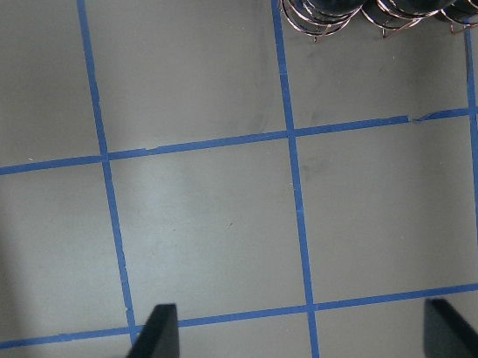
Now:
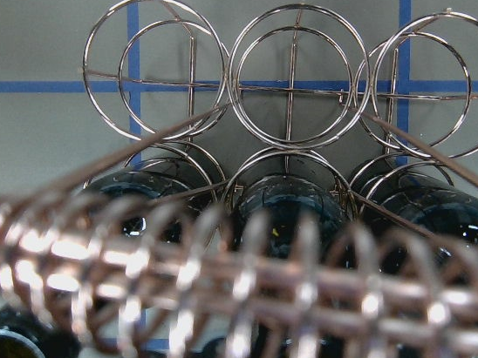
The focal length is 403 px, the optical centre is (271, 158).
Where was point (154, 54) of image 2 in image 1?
out of view
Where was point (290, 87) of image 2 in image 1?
out of view
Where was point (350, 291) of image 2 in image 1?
moved
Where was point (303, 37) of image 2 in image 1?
out of view
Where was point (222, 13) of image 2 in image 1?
out of view
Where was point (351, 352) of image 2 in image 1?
on the gripper
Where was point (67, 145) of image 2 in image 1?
out of view
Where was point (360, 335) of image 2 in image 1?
on the gripper
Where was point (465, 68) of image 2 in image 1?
out of view
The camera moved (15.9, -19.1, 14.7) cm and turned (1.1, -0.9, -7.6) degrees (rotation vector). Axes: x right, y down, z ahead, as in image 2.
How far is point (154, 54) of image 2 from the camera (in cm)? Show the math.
Same point in image 1: out of view, so can't triangulate
Depth: about 35.4 cm
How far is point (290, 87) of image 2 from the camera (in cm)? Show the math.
Same point in image 1: out of view, so can't triangulate
Depth: about 35.2 cm
